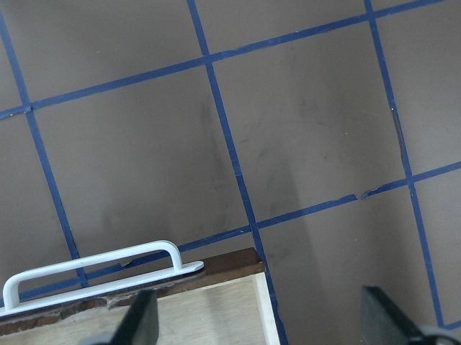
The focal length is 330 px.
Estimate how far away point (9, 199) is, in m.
0.44
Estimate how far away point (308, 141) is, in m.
0.47
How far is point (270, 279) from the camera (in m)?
0.48
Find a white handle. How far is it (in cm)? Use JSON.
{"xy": [13, 305], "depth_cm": 30.5}
